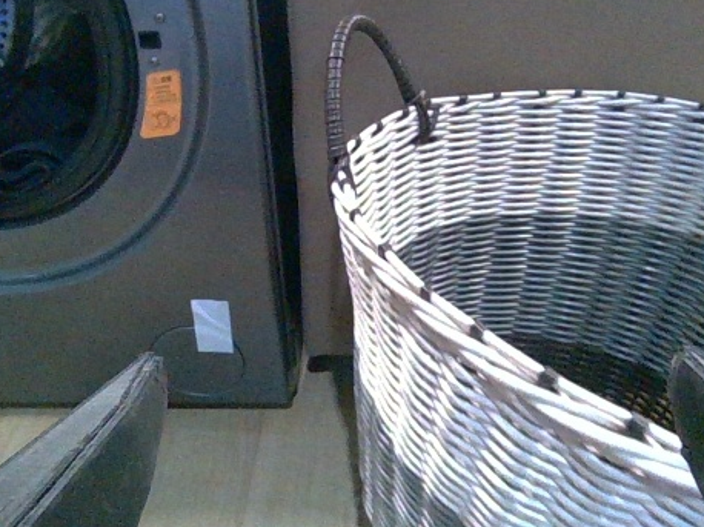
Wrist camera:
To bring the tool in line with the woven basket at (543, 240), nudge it right.
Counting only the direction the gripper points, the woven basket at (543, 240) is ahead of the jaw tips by 0.366 m.
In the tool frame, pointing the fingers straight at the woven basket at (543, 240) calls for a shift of 0.150 m to the right and 0.197 m down.
